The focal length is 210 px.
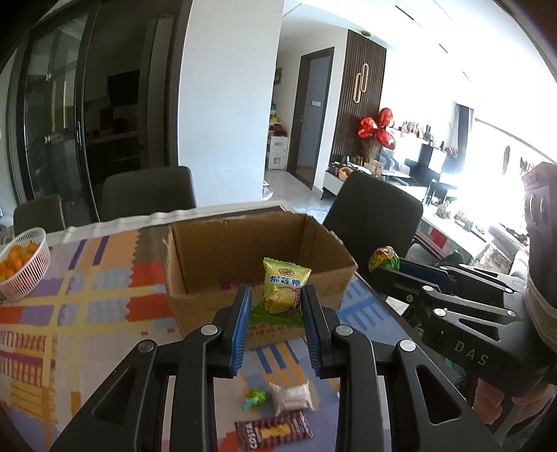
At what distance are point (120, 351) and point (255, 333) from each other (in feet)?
0.78

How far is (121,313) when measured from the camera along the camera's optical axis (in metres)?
0.31

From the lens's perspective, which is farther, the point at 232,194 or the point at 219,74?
the point at 232,194

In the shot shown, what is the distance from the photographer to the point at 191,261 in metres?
0.34

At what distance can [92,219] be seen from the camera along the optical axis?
4.025 ft

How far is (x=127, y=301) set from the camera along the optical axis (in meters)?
0.33

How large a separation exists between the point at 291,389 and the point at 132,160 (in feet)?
11.33

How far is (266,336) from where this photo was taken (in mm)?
287

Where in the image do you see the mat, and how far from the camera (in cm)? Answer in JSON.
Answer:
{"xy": [104, 313], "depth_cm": 29.5}

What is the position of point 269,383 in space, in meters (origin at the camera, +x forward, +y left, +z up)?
(0.244, 0.009, -0.202)

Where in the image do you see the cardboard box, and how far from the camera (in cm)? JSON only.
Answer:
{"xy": [258, 243], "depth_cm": 37.1}

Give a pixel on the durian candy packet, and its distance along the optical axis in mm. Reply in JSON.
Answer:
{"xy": [284, 290], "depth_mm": 120}

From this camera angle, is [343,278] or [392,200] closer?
[343,278]

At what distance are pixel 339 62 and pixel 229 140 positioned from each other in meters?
1.95

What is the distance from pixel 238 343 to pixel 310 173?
3624 millimetres

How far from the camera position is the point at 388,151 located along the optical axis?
288.6 cm

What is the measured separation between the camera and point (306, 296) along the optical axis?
0.11 metres

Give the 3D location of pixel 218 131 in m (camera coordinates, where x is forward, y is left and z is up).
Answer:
(1.222, 0.372, 0.677)

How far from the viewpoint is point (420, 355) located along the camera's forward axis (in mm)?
59
